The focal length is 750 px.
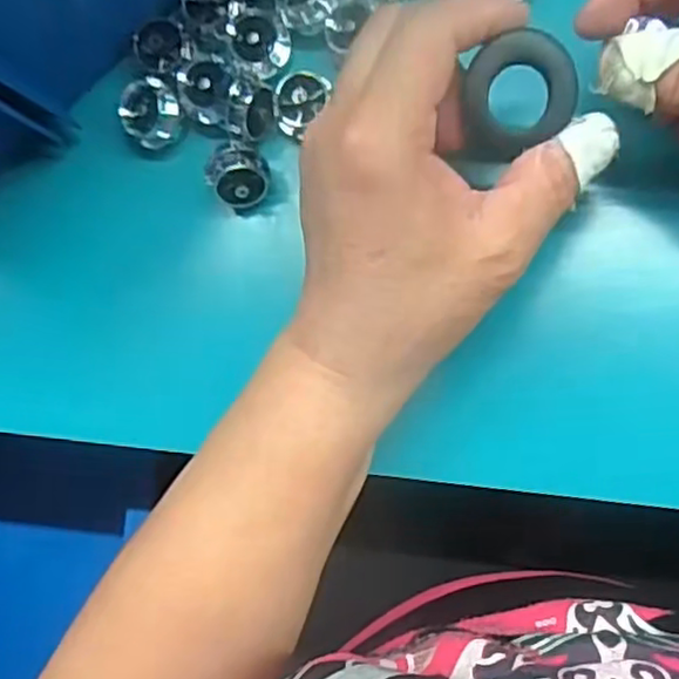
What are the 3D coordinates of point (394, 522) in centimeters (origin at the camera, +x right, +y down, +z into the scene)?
(5.5, 17.6, 69.5)

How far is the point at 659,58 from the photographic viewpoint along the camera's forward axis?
0.792 ft

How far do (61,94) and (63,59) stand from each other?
0.013 metres

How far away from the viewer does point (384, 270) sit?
0.245m

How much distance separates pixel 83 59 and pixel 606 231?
0.234m

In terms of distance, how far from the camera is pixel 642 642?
255mm

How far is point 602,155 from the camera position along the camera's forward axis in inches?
10.15

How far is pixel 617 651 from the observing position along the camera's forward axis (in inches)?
9.71

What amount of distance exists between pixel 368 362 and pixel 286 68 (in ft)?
0.445

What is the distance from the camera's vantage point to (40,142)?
34.0cm

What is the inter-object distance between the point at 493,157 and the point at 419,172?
2.02 inches

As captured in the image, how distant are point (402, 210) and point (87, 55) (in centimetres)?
19.0

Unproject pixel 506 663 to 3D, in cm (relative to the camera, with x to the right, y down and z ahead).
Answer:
(5.7, 11.1, 23.7)

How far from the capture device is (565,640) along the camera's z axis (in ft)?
0.855

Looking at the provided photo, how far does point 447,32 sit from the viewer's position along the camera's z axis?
242 mm

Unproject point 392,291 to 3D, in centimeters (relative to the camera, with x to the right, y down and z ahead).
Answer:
(1.9, -1.4, 24.6)

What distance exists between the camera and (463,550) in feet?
2.252
